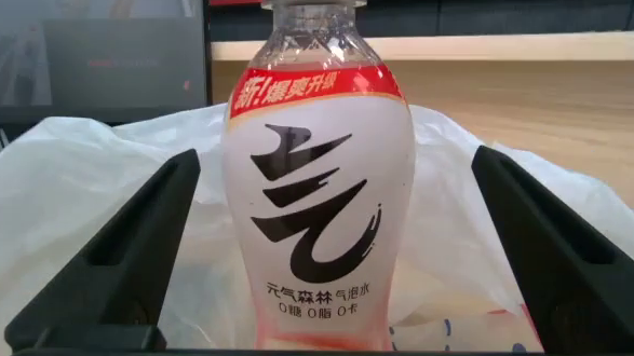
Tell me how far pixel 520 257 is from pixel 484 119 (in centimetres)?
32.9

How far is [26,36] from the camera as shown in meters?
0.348

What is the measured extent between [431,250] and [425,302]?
0.166 ft

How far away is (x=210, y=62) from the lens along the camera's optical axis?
1.166ft

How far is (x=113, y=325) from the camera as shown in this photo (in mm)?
61

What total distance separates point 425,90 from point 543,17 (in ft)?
5.240

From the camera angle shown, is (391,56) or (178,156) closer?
(178,156)

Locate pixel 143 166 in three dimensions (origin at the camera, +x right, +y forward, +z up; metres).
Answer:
(-0.071, 0.144, 0.005)

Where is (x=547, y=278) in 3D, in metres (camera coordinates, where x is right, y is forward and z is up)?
(0.055, 0.085, -0.024)

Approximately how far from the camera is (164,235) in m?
0.092

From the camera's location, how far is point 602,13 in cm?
150.4

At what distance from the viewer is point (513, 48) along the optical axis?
0.262 metres

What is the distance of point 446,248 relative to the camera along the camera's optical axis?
0.190 meters

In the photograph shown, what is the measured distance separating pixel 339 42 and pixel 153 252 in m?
0.074

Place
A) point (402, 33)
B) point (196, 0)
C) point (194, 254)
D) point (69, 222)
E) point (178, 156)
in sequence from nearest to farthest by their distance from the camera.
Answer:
point (178, 156), point (69, 222), point (194, 254), point (196, 0), point (402, 33)

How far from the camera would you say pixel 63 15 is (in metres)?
0.345

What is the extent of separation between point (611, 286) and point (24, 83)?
1.550 ft

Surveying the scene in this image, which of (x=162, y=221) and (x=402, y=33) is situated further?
(x=402, y=33)

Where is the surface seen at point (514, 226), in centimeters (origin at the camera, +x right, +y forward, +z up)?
(5.5, 9.9, -1.3)

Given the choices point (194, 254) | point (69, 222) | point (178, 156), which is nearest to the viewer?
point (178, 156)

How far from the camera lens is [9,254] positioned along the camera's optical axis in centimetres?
13.1

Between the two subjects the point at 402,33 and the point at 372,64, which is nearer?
the point at 372,64

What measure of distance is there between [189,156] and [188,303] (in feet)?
0.428
